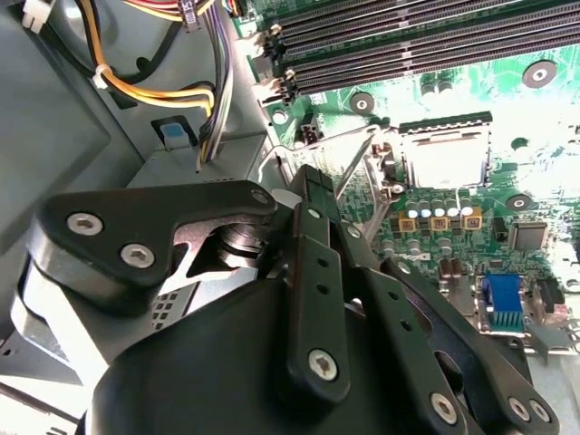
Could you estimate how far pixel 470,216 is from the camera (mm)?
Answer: About 204 millimeters.
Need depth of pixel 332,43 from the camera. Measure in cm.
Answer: About 15.4 centimeters.
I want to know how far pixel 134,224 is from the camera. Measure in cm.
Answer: About 8.0 centimeters.
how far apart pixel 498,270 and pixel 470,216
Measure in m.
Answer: About 0.065 meters.
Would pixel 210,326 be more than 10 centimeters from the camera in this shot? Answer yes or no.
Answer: No.
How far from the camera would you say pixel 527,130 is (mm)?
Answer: About 168 millimeters.
